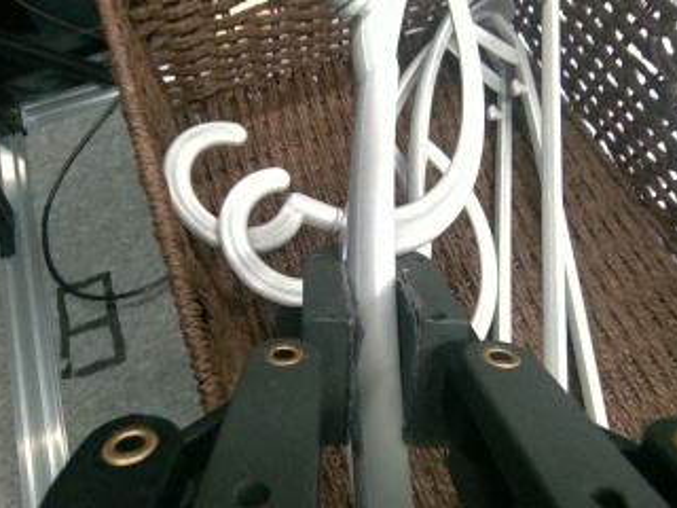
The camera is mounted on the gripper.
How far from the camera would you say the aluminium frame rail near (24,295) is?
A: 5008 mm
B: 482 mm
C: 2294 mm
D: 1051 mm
D
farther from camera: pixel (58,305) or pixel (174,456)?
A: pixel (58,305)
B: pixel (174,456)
A
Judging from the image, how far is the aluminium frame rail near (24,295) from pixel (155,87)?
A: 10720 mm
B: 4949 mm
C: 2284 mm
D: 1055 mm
D
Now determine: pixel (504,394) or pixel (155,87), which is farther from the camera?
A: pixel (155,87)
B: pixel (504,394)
A
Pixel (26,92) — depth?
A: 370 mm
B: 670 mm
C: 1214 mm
C
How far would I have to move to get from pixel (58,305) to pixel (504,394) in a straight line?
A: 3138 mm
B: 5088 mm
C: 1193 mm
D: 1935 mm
C
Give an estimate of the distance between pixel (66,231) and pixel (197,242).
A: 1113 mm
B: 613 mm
A
